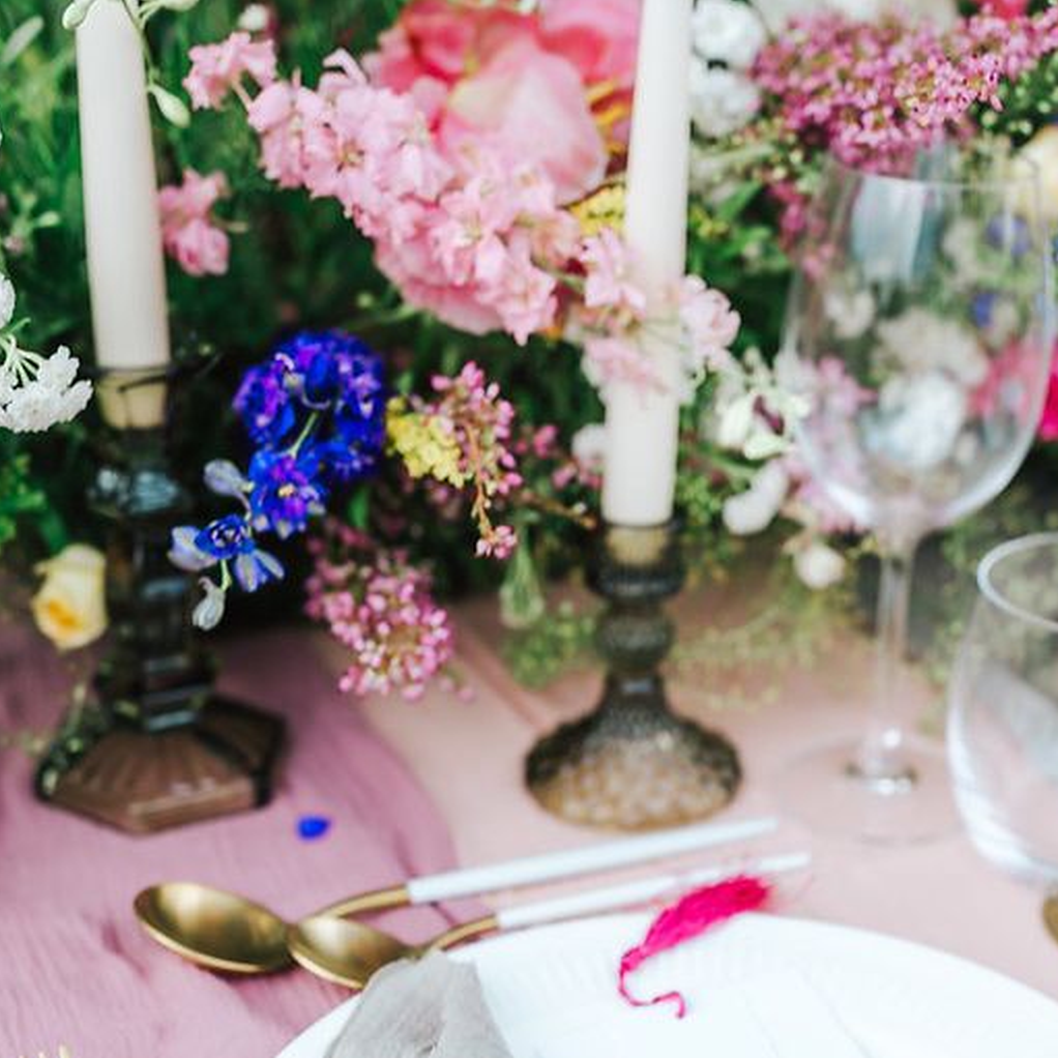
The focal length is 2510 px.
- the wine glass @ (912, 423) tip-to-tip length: 22.2 centimeters
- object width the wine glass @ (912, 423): 7.3 centimeters
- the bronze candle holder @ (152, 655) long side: 14.5 centimeters
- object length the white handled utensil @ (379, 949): 15.1 centimeters
